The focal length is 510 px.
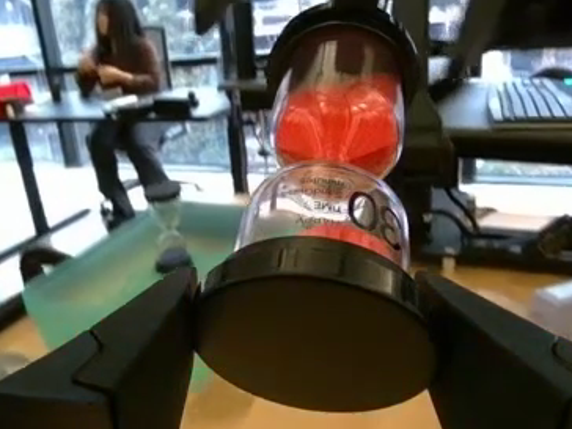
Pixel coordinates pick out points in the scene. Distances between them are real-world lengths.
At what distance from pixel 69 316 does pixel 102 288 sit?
0.129 meters

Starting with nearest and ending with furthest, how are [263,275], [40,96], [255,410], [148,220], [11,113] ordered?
[263,275]
[255,410]
[148,220]
[11,113]
[40,96]

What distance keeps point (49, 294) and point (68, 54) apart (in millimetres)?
3778

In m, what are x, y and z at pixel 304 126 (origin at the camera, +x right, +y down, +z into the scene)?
(0.004, -0.022, 0.129)

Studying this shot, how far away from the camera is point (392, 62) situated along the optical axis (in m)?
0.145

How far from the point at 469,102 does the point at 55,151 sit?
3636mm

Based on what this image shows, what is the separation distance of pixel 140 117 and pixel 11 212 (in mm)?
1863

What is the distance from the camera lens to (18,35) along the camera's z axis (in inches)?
148.48

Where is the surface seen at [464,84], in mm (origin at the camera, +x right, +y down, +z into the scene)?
(433, -319, 1258)

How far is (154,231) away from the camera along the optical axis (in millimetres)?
632

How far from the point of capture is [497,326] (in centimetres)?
8.0

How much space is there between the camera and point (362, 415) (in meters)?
0.384

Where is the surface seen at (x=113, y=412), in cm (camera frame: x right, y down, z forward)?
(-2.1, 2.4, 6.0)

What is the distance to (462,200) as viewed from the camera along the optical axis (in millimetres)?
677

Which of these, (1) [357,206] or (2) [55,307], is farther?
(2) [55,307]

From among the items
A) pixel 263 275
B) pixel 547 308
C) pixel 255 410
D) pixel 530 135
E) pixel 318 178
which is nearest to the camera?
pixel 263 275

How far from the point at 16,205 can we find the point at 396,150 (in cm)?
391.6

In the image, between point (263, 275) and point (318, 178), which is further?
point (318, 178)

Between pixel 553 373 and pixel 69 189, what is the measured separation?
382.8 cm

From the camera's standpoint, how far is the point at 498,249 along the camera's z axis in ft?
1.873

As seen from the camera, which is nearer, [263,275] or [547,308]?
[263,275]

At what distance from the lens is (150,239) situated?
0.629 metres

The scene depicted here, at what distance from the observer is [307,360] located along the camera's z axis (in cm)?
9.5
